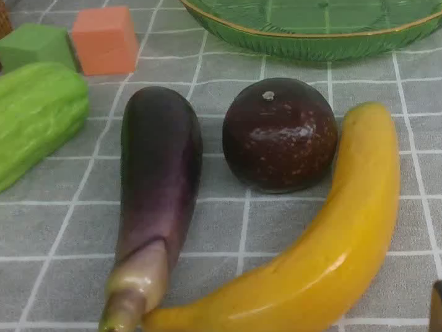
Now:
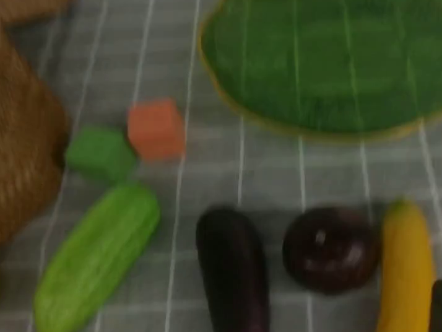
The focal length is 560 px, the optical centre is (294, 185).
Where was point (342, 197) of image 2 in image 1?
hidden
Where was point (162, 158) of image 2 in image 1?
[106, 72]
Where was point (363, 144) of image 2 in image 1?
[330, 72]
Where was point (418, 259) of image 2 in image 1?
[379, 140]
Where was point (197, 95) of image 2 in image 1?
[157, 29]
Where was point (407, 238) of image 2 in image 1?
[369, 123]
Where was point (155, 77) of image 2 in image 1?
hidden
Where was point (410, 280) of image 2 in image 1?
[367, 155]
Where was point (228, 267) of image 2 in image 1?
[152, 129]
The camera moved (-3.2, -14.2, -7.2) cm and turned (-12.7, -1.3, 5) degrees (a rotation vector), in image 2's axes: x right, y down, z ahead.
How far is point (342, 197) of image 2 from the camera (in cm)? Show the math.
Same point in image 1: hidden, so can't triangulate
Depth by eye ≈ 43.4 cm
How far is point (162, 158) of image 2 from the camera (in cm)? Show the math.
Same point in image 1: (106, 72)
Lens distortion: small
Corrected for the turn = (106, 72) rotated by (12.7, 1.3, -5) degrees = (92, -46)
Shift in y = -46 − 158 = -204 px
Pixels from centre = -46 − 185 = -231 px
Depth = (focal length × move down − pixels from centre × move ahead) / shift = (560 × (-14.2) − (-231) × (-7.2)) / (-204) = (-7952 − 1663.2) / (-204) = -9615.2 / (-204) = 47.1 cm
